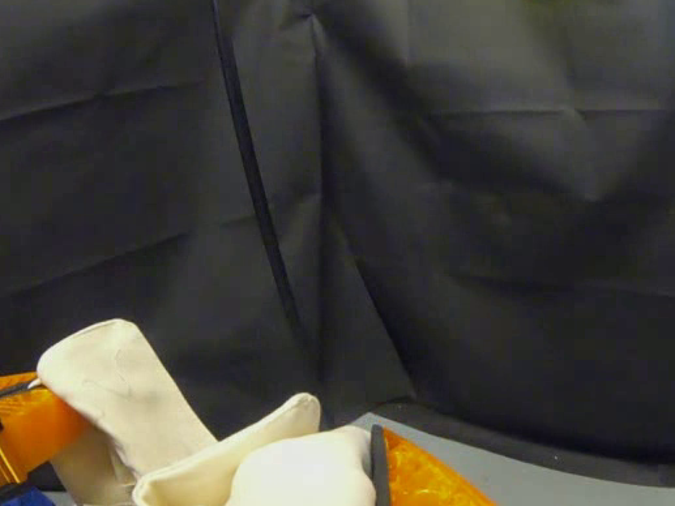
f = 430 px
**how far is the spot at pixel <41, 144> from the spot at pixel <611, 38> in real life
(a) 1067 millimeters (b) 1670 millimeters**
a

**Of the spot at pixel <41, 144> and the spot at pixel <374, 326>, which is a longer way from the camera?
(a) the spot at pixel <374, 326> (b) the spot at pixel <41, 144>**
a

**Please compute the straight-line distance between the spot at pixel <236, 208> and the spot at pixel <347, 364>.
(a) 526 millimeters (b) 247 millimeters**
a

